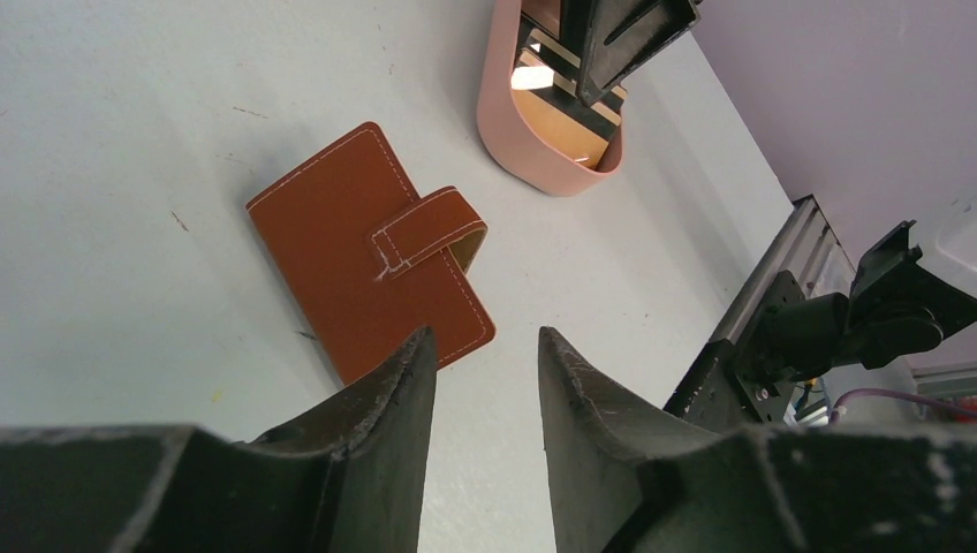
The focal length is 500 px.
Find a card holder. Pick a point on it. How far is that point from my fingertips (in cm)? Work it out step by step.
Where the fingertips would meet: at (485, 338), depth ≈ 14.9 cm
Card holder: at (371, 244), depth ≈ 20.3 cm
Forward = object depth − fingertip depth = 20.3 − 14.9 = 5.4 cm
Right of the fingertips ≈ -4.7 cm
Down from the fingertips ≈ -3.2 cm
Distance = √(forward² + right² + down²) = √(5.4² + (-4.7)² + (-3.2)²) = 7.8 cm
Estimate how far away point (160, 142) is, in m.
0.210
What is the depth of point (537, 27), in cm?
32.4
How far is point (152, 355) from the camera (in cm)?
18.4
